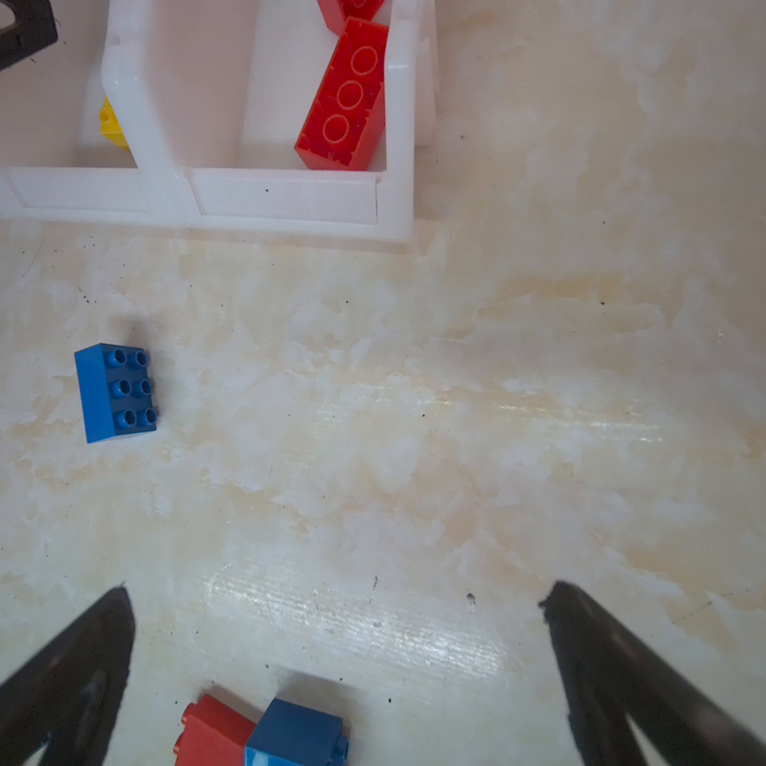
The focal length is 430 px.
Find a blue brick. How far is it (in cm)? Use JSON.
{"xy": [298, 735], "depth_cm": 20.3}
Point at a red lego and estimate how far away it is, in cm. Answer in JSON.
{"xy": [345, 123], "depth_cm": 20.7}
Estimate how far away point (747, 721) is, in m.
0.169
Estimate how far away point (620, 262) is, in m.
0.191
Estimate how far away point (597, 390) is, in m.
0.190
